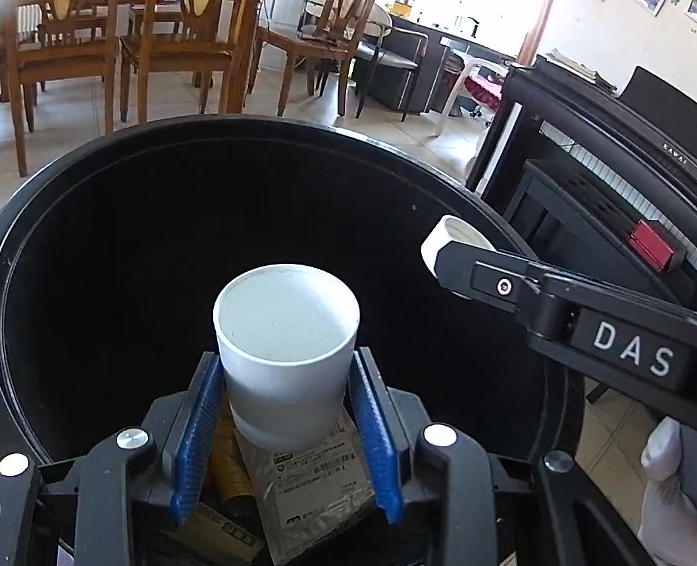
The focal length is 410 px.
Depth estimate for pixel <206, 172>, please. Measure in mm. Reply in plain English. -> Measured from the camera, pixel <206, 172> is 243 millimetres away.
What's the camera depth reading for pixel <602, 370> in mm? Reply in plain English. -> The image puts pixel <602, 370> at a depth of 89 millimetres.
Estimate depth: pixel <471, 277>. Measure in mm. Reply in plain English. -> Pixel <471, 277> lies at roughly 152 millimetres from the camera.
